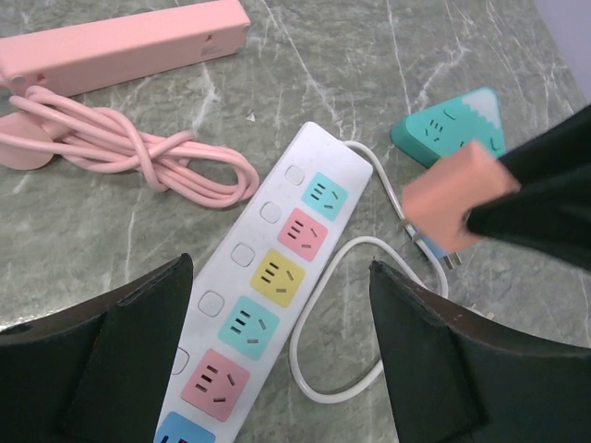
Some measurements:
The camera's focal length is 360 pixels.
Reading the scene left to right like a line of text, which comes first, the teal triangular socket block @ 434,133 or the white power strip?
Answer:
the white power strip
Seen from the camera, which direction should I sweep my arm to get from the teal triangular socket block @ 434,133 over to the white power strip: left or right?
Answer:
left
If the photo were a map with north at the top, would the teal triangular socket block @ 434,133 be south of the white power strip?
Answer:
no
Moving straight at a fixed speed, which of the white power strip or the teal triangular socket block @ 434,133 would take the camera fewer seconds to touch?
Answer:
the white power strip
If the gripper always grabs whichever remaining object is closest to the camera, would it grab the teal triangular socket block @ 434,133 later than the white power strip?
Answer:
yes
